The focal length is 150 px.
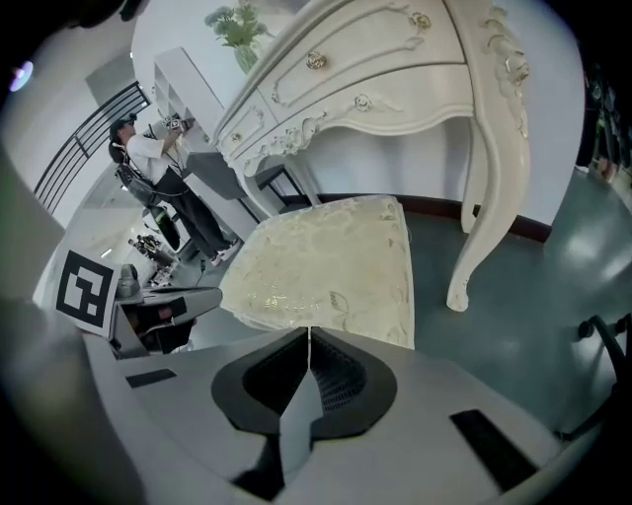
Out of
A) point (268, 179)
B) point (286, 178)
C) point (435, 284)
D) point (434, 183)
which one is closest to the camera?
point (435, 284)

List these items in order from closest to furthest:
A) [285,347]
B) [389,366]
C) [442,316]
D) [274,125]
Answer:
[389,366] → [285,347] → [274,125] → [442,316]

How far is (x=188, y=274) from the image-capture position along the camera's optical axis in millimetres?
1691

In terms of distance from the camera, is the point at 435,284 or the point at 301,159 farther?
the point at 301,159

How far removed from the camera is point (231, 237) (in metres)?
1.445

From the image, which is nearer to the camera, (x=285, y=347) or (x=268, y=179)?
(x=285, y=347)

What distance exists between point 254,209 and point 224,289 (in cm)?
115.3

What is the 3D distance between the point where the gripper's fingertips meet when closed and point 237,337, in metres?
0.813

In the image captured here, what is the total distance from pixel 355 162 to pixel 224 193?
908 millimetres

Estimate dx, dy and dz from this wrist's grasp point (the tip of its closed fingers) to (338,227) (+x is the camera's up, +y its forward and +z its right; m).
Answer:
(0.091, 0.126, 0.045)

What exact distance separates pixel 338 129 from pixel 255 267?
2.535 feet

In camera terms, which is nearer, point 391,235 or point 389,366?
point 389,366

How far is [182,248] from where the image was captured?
6.229ft

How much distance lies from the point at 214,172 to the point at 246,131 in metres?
0.525

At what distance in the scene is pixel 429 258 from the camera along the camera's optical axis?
1.797 ft

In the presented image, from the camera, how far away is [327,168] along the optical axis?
87.4cm

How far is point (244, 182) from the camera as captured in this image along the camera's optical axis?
0.687 meters

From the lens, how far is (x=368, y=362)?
0.197 feet

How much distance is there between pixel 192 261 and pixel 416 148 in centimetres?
277.8

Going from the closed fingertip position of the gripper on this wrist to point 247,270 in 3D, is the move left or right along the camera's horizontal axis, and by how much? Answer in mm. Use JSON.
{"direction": "left", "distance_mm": 120}

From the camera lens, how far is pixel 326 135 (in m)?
0.687

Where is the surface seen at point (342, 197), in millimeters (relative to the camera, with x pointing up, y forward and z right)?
(371, 992, 192)

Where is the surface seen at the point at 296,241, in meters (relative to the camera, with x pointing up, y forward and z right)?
(0.017, 0.256, -0.031)

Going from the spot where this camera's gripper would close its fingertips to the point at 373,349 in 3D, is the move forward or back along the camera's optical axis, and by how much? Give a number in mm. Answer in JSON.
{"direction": "back", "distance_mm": 34}

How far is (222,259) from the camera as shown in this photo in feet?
4.340

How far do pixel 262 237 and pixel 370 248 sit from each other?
0.762 feet

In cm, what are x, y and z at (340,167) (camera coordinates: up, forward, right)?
(50.0, 81.3, 15.3)
